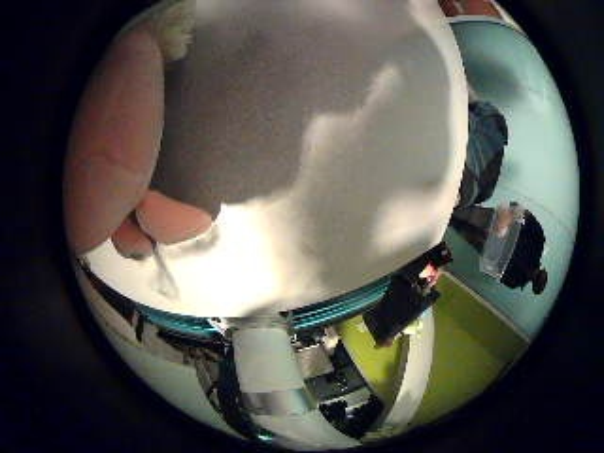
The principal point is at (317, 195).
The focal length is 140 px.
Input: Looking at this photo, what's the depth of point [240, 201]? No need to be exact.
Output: 0.08 metres
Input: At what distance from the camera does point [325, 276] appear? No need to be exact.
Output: 0.13 metres
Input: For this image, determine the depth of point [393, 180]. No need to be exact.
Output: 0.12 metres
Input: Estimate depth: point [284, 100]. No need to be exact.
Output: 0.07 metres
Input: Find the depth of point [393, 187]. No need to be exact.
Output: 0.12 metres
